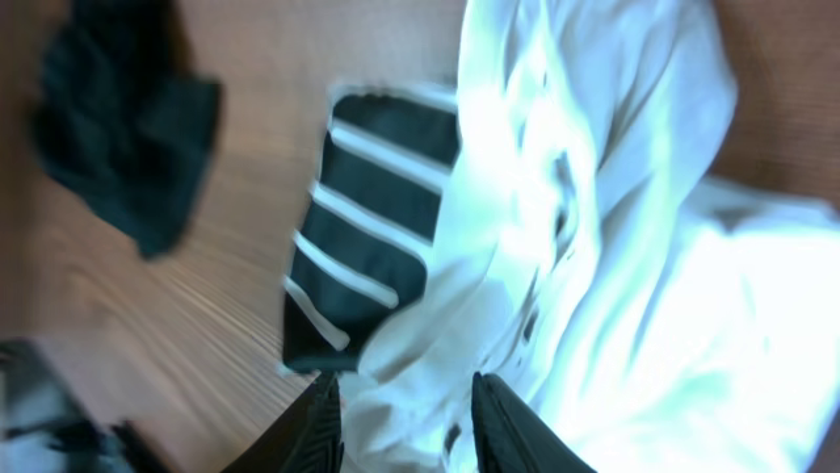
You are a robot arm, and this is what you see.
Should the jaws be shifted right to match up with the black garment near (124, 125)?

Nope

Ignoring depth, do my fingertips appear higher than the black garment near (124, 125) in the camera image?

Nope

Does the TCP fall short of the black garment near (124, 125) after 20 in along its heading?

Nope

